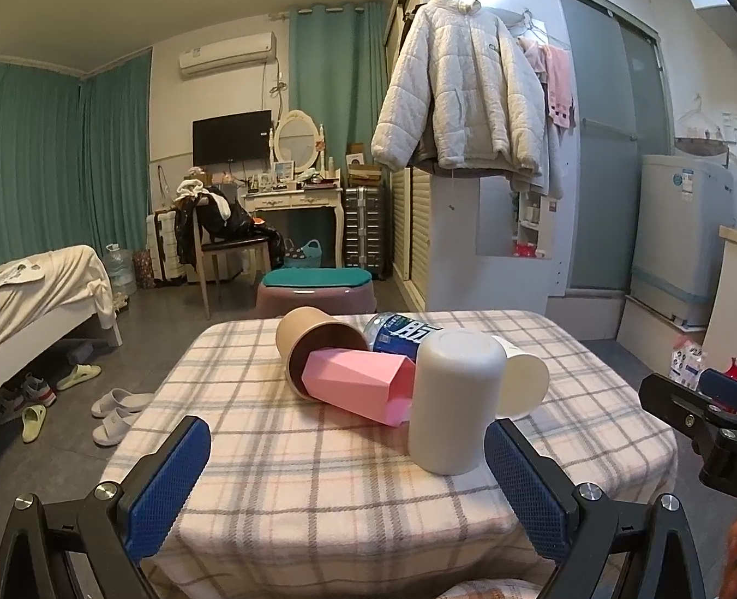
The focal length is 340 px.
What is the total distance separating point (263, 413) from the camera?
0.313 metres

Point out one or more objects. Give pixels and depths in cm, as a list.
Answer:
- bench [304,475]: 23.8 cm

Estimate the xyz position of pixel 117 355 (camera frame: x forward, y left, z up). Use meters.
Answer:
(1.405, 1.334, -0.276)

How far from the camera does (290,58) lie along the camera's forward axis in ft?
7.619

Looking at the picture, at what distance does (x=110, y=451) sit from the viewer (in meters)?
0.795

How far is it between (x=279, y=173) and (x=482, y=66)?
1978 mm

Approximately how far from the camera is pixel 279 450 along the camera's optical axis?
10.44 inches

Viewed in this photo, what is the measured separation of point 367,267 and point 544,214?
1431 millimetres

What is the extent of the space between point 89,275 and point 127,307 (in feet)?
3.200

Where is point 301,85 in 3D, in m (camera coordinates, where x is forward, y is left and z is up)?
(2.447, 0.542, 1.868)

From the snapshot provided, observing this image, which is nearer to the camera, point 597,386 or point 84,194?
point 597,386

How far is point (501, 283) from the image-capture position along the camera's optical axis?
56.62 inches

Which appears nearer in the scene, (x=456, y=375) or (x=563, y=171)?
(x=456, y=375)

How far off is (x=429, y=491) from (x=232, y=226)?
1880 millimetres

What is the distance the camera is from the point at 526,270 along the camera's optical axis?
1.424m

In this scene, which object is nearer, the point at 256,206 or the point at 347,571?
the point at 347,571

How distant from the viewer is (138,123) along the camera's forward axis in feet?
8.025

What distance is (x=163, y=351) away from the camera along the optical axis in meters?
1.480
